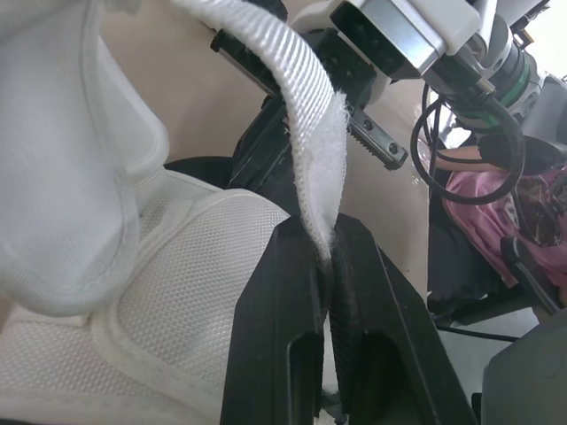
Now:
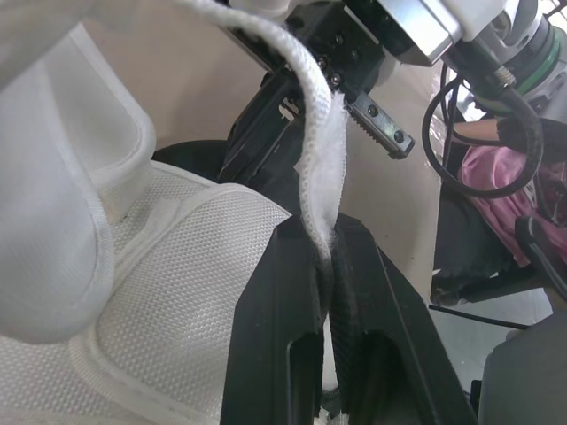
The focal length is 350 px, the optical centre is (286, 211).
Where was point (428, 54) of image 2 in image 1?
[417, 67]
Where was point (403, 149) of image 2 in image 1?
[398, 159]
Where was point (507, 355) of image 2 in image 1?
[504, 362]
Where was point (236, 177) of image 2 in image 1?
[244, 187]
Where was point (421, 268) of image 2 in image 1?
[416, 280]
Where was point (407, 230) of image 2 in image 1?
[400, 244]
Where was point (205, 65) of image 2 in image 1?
[209, 91]
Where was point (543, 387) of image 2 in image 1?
[541, 389]
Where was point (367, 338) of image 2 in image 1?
on the gripper
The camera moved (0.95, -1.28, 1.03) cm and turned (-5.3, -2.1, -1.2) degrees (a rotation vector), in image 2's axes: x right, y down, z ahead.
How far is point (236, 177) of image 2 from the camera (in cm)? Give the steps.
In image 1: (244, 187)
Lens distortion: small
Corrected for the turn = (244, 187) rotated by (5.3, 2.1, 1.2) degrees = (257, 154)
Shift in y = 154 - 177 = -23 px
Pixels from centre = 154 - 211 = -57 px
Depth = (focal length * move down - pixels from centre * move ahead) / shift = (350 * (-1.28) - (-57) * 1.03) / (-23) = (-448 - (-58.71)) / (-23) = -389.29 / (-23) = 16.9 cm
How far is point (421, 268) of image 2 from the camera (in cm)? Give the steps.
In image 1: (416, 280)
Lens distortion: small
Corrected for the turn = (416, 280) rotated by (5.3, 2.1, 1.2) degrees = (428, 250)
Shift in y = 250 - 268 = -18 px
Pixels from centre = 250 - 211 = 39 px
Depth = (focal length * move down - pixels from centre * move ahead) / shift = (350 * (-1.28) - 39 * 1.03) / (-18) = (-448 - 40.17) / (-18) = -488.17 / (-18) = 27.1 cm
